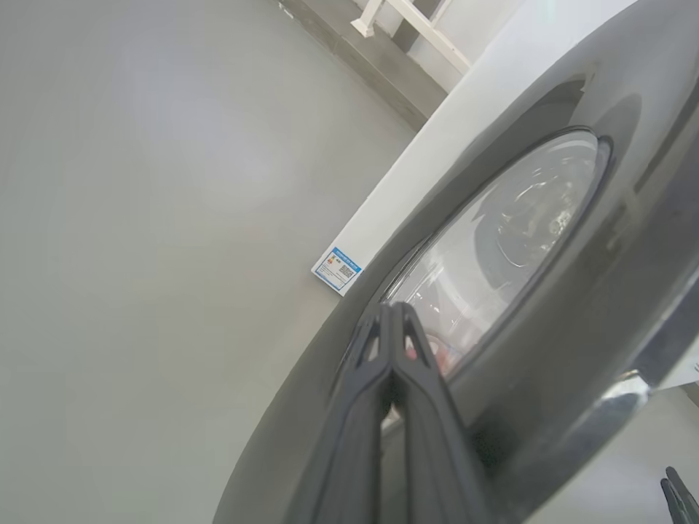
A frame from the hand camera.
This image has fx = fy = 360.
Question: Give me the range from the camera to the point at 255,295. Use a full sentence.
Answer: In this image, the depth of the point at 255,295 is roughly 0.780 metres.

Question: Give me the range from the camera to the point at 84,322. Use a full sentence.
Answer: In this image, the depth of the point at 84,322 is roughly 0.611 metres.

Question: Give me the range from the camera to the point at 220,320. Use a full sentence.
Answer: In this image, the depth of the point at 220,320 is roughly 0.719 metres.

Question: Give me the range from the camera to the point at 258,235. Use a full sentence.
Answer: In this image, the depth of the point at 258,235 is roughly 0.852 metres.

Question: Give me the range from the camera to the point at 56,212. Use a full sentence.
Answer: In this image, the depth of the point at 56,212 is roughly 0.672 metres.

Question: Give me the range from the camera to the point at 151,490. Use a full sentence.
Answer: In this image, the depth of the point at 151,490 is roughly 0.541 metres.

